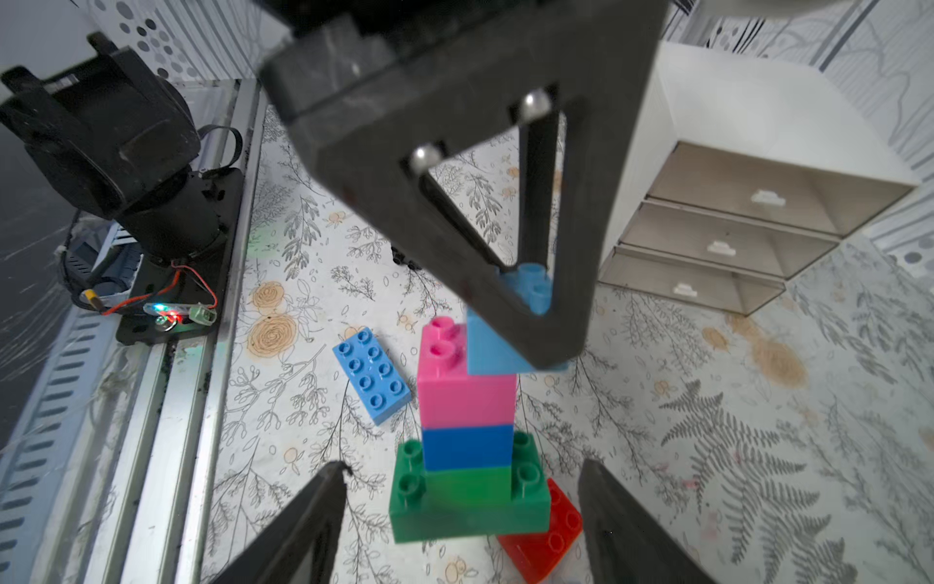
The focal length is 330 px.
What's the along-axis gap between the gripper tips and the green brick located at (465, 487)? 1.7 cm
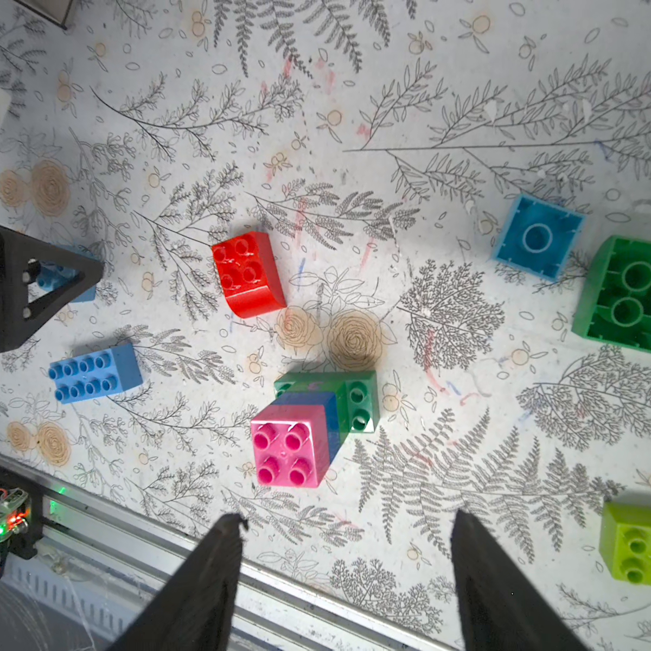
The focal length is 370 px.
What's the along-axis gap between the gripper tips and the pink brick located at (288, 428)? 7.0 cm
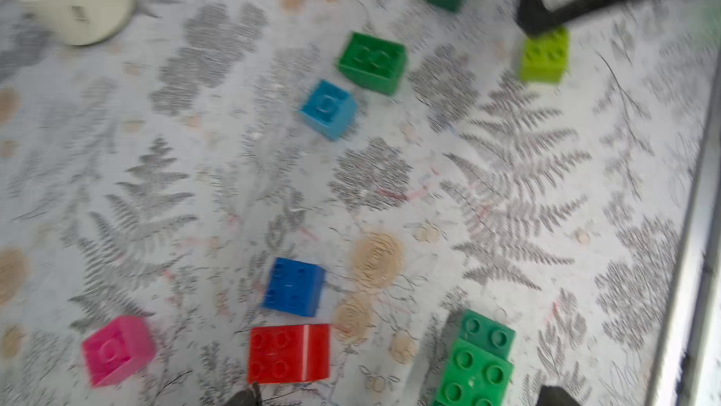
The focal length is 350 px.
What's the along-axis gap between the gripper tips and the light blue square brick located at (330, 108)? 21.0 cm
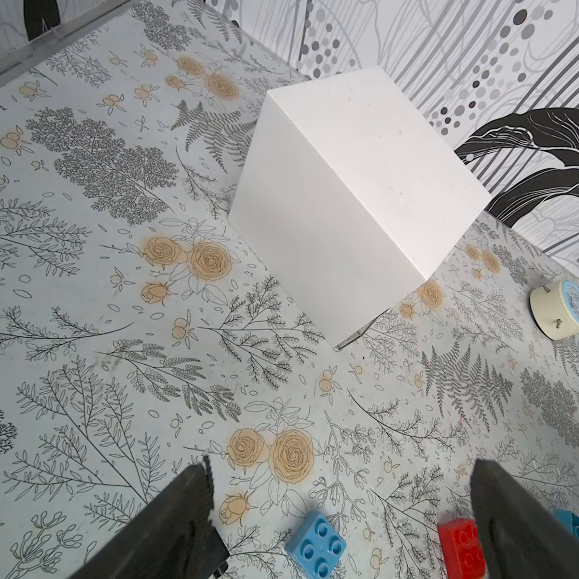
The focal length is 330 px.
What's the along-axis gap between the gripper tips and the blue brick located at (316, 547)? 7.2 cm
